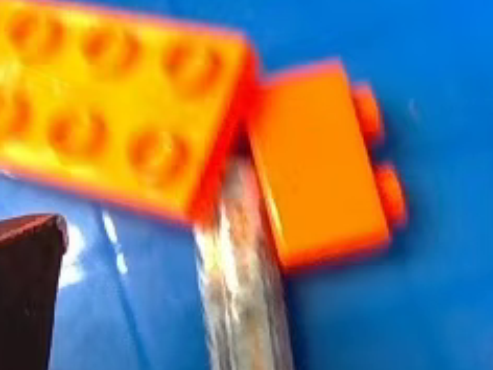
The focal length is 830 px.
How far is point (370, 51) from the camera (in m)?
0.15
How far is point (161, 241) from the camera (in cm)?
14.2
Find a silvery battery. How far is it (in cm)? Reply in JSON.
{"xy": [237, 262], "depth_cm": 12.5}
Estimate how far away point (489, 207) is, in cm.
14.1
